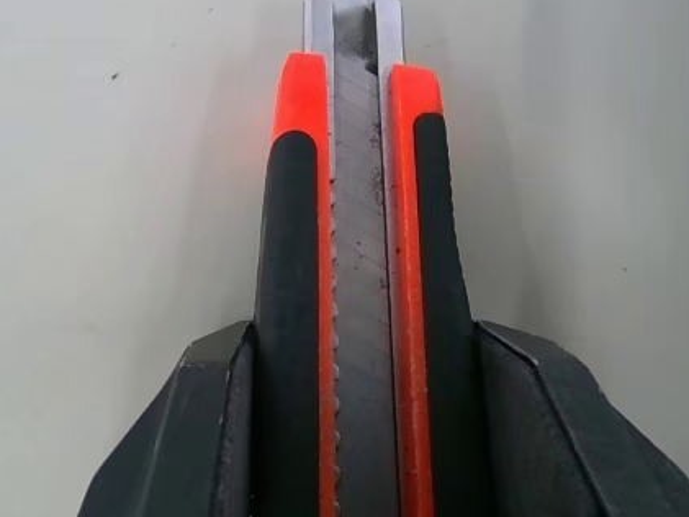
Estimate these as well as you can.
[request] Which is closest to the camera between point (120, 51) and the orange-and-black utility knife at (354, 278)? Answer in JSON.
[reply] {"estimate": "orange-and-black utility knife at (354, 278)"}
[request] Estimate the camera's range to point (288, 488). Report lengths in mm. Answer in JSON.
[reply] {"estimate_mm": 78}
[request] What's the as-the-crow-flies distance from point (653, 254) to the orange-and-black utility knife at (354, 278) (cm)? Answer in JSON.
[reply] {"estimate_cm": 5.3}
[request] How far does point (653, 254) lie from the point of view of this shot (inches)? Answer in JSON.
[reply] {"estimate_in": 4.4}
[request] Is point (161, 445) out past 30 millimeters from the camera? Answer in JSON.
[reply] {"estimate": true}
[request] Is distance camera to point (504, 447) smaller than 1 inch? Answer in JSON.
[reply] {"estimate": false}
